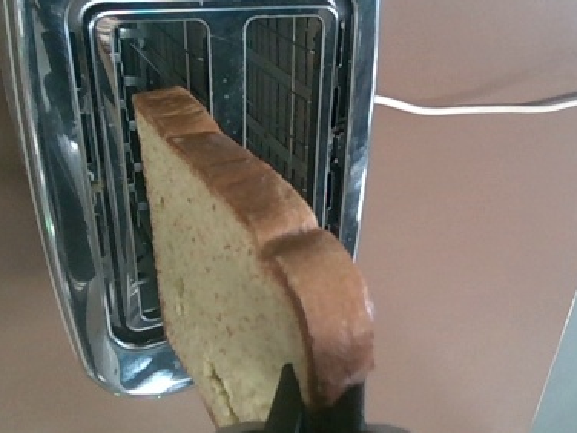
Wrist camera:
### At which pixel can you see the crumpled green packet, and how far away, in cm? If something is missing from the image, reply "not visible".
not visible

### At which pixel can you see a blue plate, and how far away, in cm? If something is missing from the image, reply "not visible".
not visible

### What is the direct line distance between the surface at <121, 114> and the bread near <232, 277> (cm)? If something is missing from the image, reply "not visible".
10.4 centimetres

